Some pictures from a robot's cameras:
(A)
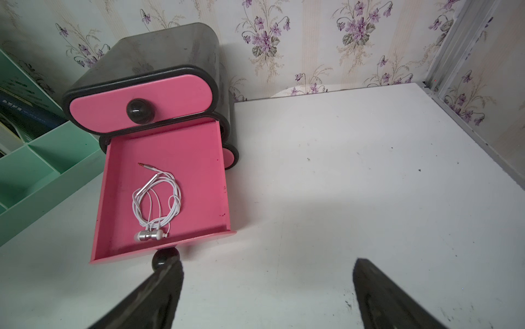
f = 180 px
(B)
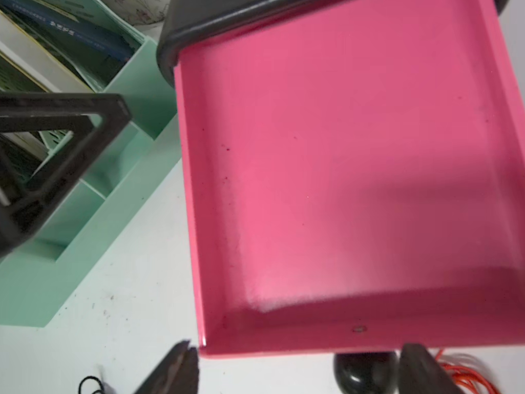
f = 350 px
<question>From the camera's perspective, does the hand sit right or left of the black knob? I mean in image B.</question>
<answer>left</answer>
